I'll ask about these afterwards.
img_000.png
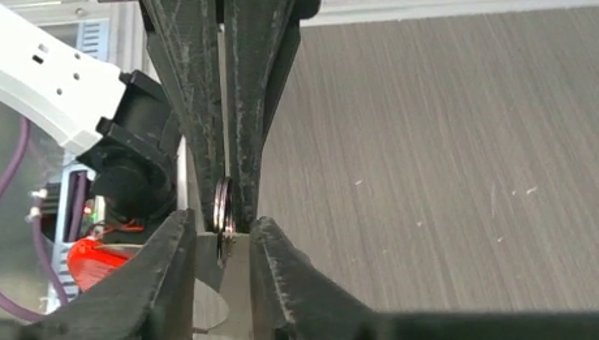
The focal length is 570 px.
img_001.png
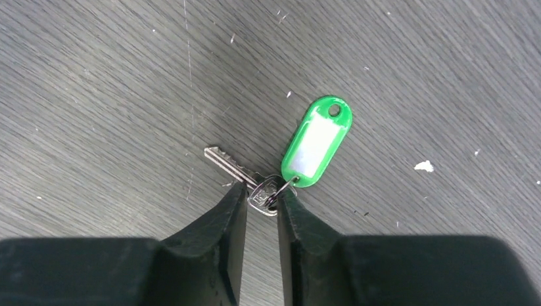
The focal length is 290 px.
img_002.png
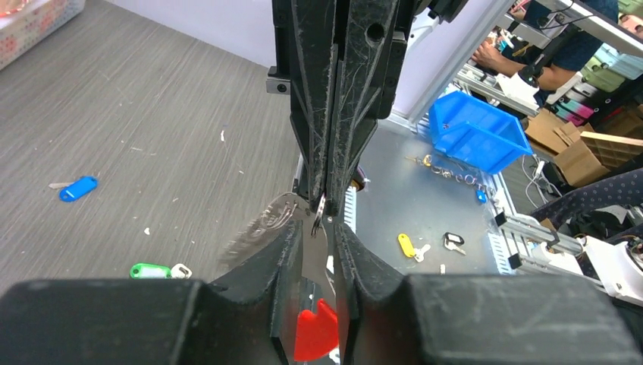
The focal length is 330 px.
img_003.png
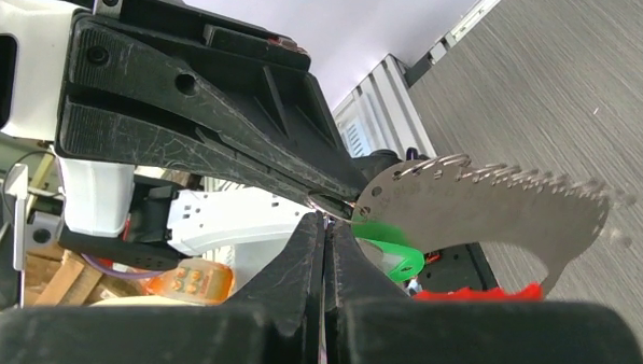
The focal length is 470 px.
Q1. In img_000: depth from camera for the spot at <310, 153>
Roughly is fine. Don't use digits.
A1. fifty-eight centimetres

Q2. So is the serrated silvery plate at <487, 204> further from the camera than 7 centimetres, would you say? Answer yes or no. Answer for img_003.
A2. yes

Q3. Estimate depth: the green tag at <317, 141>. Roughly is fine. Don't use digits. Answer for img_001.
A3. thirteen centimetres

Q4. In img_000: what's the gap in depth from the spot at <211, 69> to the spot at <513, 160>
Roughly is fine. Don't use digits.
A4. forty-five centimetres

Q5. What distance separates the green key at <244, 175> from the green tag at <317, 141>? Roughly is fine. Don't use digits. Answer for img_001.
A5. four centimetres

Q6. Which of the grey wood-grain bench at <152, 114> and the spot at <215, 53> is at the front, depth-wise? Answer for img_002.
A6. the grey wood-grain bench at <152, 114>

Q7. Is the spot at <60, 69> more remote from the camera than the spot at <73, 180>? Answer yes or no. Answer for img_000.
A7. no

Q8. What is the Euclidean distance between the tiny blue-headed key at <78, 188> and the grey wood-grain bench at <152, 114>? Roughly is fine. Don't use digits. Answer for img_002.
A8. nineteen centimetres

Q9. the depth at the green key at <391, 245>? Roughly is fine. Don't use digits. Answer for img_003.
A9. eighteen centimetres

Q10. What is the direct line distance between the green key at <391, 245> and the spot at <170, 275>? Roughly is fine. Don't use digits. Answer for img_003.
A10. sixty-eight centimetres

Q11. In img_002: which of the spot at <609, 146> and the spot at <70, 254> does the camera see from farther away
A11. the spot at <609, 146>

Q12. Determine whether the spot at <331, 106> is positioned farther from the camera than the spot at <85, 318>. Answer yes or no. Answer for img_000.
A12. yes

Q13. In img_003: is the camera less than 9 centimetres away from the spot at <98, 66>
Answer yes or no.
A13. no

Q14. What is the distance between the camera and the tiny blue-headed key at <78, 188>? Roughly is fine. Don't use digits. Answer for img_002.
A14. forty-five centimetres

